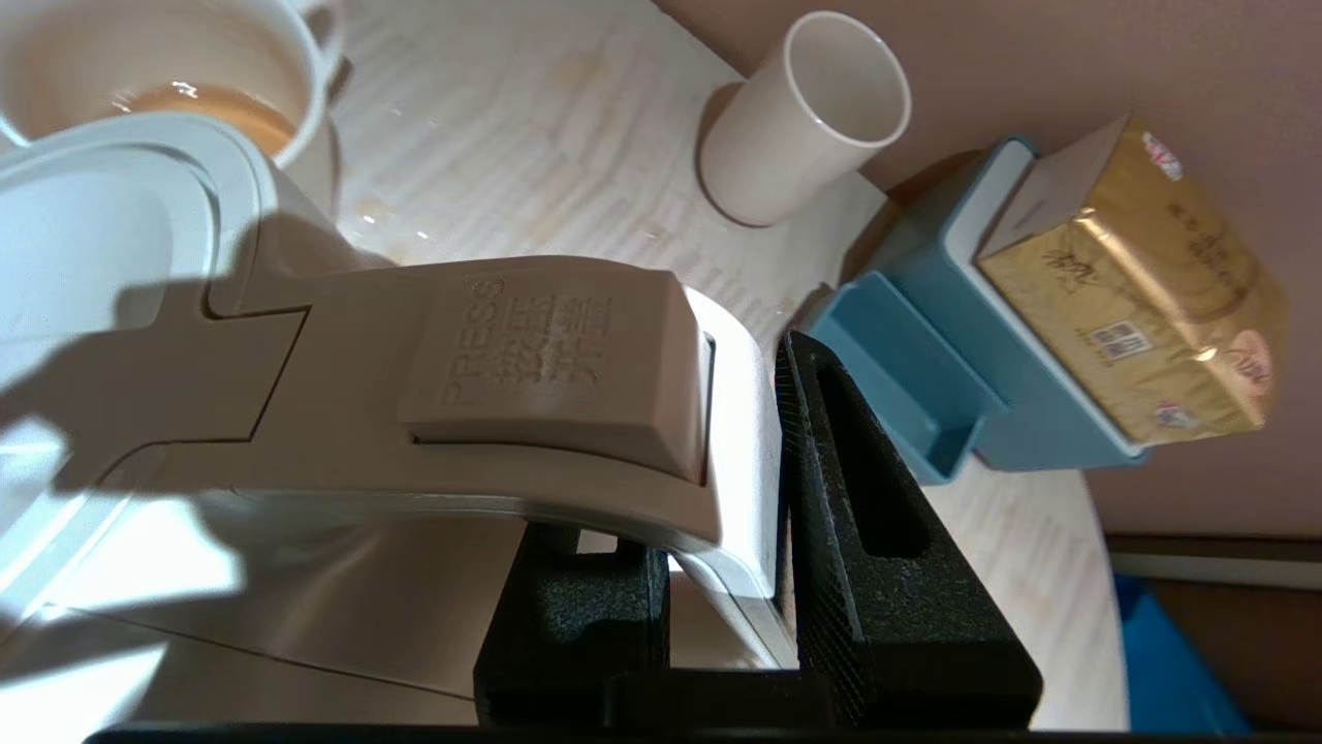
The real-world length of the plain beige cup comes to approximately 5in.
Along the camera's viewing axis, the blue holder is 15in out.
The scene depth at the plain beige cup is 12in.
